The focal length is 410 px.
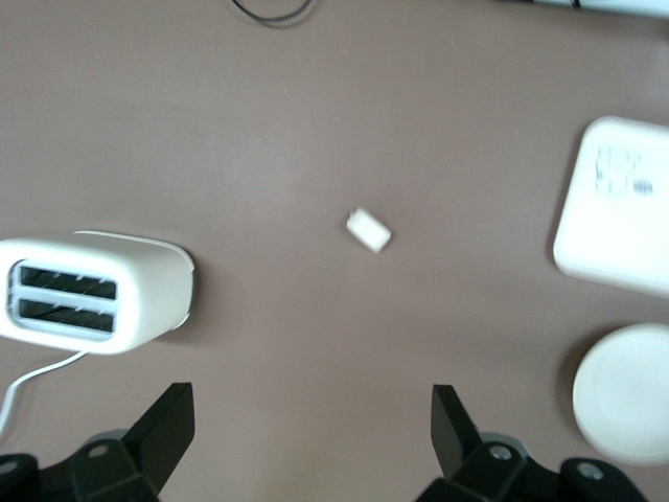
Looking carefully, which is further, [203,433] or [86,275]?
[203,433]

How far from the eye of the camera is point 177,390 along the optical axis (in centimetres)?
14.1

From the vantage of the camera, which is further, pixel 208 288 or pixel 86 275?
pixel 208 288

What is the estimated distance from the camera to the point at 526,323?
610 mm

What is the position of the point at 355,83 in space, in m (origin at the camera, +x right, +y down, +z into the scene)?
(0.027, -0.255, 0.597)

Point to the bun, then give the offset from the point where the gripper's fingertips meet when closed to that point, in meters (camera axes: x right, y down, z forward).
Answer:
(369,229), offset (0.056, -0.100, 0.420)

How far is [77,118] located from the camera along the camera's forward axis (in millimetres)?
637

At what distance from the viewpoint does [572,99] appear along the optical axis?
0.574 metres

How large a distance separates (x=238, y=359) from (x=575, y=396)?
1.696 feet

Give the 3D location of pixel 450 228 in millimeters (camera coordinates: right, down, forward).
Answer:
(168, -40, 606)

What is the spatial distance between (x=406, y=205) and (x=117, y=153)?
0.460 meters

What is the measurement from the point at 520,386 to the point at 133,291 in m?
0.568

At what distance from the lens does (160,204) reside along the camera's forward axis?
63.9 cm

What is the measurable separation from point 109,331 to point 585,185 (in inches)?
26.90

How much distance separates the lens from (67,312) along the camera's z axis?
533 mm

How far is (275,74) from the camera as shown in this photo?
0.605m

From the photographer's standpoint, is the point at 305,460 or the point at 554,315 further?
the point at 305,460

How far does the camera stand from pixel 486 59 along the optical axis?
0.579m
